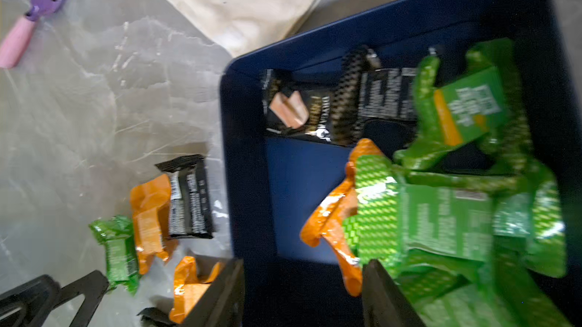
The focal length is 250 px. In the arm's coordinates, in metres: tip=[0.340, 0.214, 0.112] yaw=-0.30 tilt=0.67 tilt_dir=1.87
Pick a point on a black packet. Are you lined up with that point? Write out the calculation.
Black packet: at (189, 214)
Where the gripper would land, going straight down: (346, 221)
Error right in the image ≈ -0.156 m
Error up in the image ≈ -0.016 m, after correcting for the viewing angle (in raw pixels, the point is above the landing spot)
Image right, in the arm's axes = (cos(yaw), sin(yaw)) = (cos(-0.30), sin(-0.30)) = (0.955, -0.296)
Image up, in the arm's axes = (-sin(yaw), cos(yaw)) = (0.296, 0.955)
Move = error right × image right + error up × image up = -0.156 × (0.955, -0.296) + (-0.016) × (0.296, 0.955) = (-0.154, 0.031) m
Target = tip + move = (0.340, 0.214) + (-0.154, 0.031) = (0.186, 0.245) m
Distance to move = √((-0.154)² + 0.031²) = 0.157 m
Lined up (within 0.02 m)? 0.157 ≥ 0.02, so no
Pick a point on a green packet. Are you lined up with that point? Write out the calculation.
Green packet: at (112, 231)
Where the gripper would land, going straight down: (346, 221)
Error right in the image ≈ -0.264 m
Error up in the image ≈ -0.043 m
Image right, in the arm's axes = (cos(yaw), sin(yaw)) = (cos(-0.30), sin(-0.30)) = (0.955, -0.296)
Image up, in the arm's axes = (-sin(yaw), cos(yaw)) = (0.296, 0.955)
Move = error right × image right + error up × image up = -0.264 × (0.955, -0.296) + (-0.043) × (0.296, 0.955) = (-0.265, 0.037) m
Target = tip + move = (0.340, 0.214) + (-0.265, 0.037) = (0.075, 0.251) m
Distance to move = √((-0.265)² + 0.037²) = 0.268 m
Lined up (within 0.02 m)? 0.268 ≥ 0.02, so no
